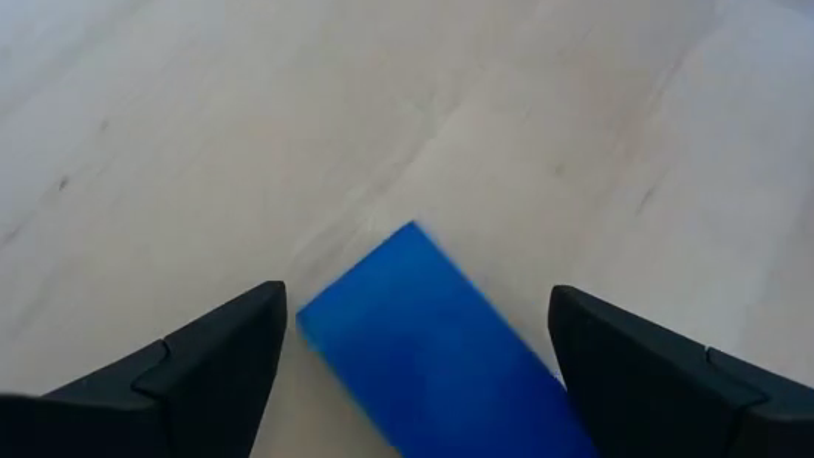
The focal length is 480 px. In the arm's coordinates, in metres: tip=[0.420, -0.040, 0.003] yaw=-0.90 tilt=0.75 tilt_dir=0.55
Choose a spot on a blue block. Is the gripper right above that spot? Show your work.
Blue block: pixel (460, 395)
Where the gripper would land: (415, 303)
Offset right in the picture ≈ 0.007 m
Offset up in the picture ≈ -0.020 m
Picture right, in the arm's axes = (cos(yaw), sin(yaw)) = (cos(-0.90), sin(-0.90)) = (0.622, -0.783)
Picture up, in the arm's axes = (-sin(yaw), cos(yaw)) = (0.783, 0.622)
Move = offset right * picture right + offset up * picture up = 0.007 * (0.622, -0.783) + (-0.020) * (0.783, 0.622) = (-0.011, -0.018) m
Goal = tip + move = (0.420, -0.040) + (-0.011, -0.018) = (0.409, -0.058) m
Distance to move = sqrt((-0.011)^2 + (-0.018)^2) = 0.021 m
Lined up (within 0.02 m)? 0.021 >= 0.02, so no
